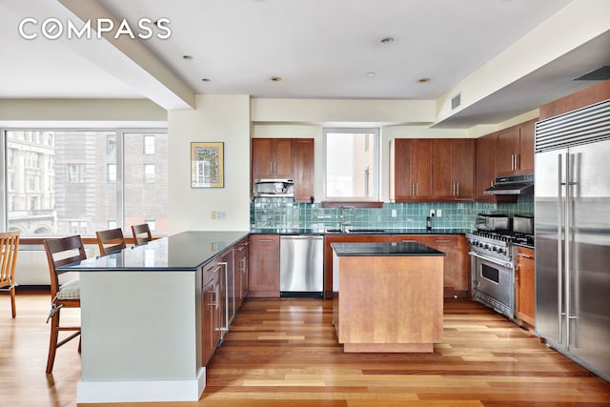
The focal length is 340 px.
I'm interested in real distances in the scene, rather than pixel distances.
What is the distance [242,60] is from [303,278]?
9.20ft

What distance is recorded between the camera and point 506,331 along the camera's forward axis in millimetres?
3492

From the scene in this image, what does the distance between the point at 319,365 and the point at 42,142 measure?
212 inches

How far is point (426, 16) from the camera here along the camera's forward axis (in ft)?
8.67

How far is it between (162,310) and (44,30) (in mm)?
2211

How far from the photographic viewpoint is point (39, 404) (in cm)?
224

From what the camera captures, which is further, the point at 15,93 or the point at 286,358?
the point at 15,93

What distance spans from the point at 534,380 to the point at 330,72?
11.0 ft

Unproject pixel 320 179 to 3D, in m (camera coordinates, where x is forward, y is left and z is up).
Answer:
(5.27, -0.24, 0.37)

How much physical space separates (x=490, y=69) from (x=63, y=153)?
5889 millimetres

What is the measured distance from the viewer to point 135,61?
3.00 metres

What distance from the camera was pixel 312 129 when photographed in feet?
17.1

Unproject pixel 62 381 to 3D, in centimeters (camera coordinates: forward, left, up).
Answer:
(253, 179, -131)

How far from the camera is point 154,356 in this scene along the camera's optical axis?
89.0 inches

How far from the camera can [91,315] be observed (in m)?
2.23

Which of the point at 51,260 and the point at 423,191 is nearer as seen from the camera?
the point at 51,260

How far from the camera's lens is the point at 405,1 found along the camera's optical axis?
2.44 meters

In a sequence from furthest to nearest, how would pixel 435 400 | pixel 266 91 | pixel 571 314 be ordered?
pixel 266 91 → pixel 571 314 → pixel 435 400

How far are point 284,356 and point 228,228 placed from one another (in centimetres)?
223

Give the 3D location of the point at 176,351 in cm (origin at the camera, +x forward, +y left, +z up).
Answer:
(226, 84, -97)

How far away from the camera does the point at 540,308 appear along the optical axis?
304 cm

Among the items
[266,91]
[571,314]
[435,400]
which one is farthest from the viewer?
[266,91]

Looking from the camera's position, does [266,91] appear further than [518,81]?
Yes
